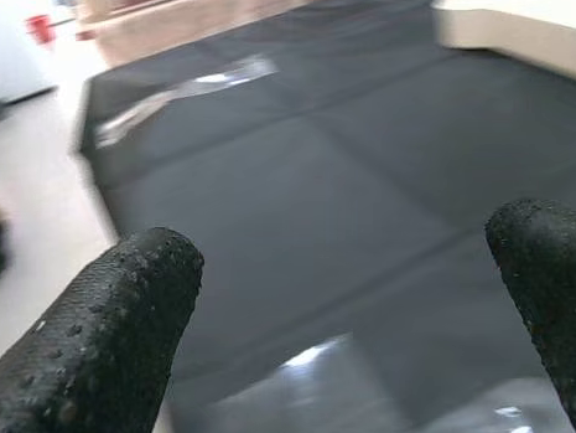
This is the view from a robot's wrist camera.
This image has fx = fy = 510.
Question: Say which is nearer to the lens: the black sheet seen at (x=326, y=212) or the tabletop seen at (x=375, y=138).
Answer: the black sheet

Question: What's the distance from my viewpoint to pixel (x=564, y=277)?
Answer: 3.0 inches

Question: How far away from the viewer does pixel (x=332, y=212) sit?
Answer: 10.3 inches

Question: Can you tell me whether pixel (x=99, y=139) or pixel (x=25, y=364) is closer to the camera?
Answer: pixel (x=25, y=364)

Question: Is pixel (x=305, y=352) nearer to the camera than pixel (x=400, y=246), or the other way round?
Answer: pixel (x=305, y=352)

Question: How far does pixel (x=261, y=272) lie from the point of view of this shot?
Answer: 9.4 inches

